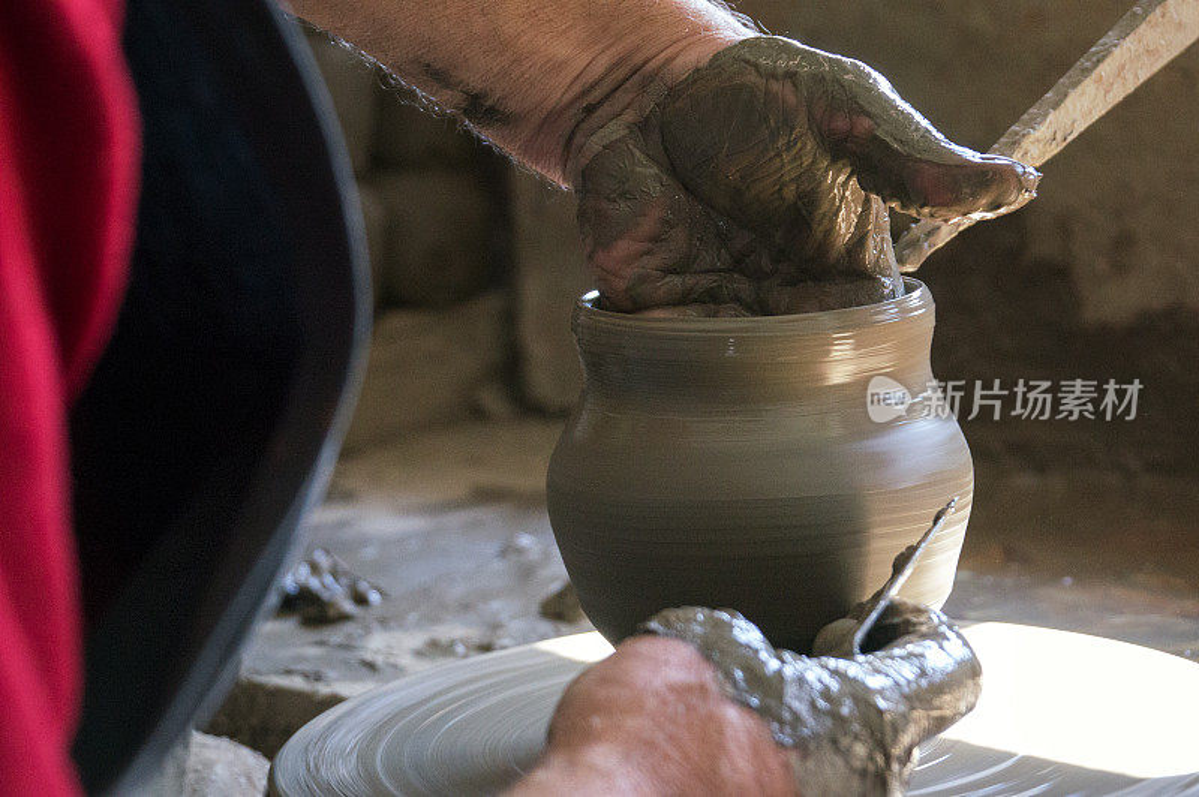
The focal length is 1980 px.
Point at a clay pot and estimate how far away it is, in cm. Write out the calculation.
Position in the image: (754, 466)
Edges: (547, 487), (964, 442)
Span in pixels = √((964 − 547)² + (487 − 442)²) = 419 px
Physical span ≈ 14.0 cm
Distance = focal length × physical span / span in pixels = 1980 × 14.0 / 419 = 66.2 cm
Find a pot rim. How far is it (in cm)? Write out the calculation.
Position in the image: (766, 322)
Edges: (577, 322), (934, 307)
Span in pixels = √((934 − 577)² + (322 − 307)²) = 357 px
Physical span ≈ 12.0 cm
Distance = focal length × physical span / span in pixels = 1980 × 12.0 / 357 = 66.6 cm
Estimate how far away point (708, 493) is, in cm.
65.5
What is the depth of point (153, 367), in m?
0.517
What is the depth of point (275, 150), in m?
0.493
